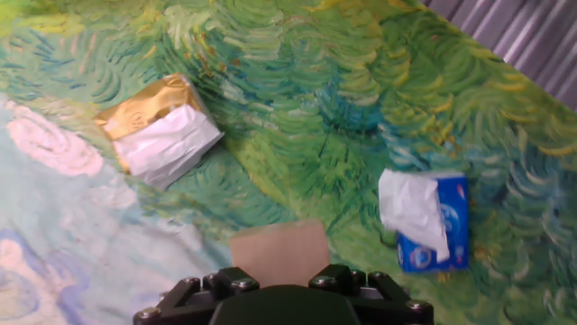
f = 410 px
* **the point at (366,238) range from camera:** 61.6 cm
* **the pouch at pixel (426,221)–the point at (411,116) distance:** 15.1 cm
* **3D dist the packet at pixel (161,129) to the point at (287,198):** 20.4 cm
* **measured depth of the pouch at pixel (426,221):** 55.6 cm
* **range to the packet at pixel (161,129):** 52.8 cm
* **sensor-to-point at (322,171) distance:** 60.2 cm
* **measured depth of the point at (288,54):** 58.0 cm
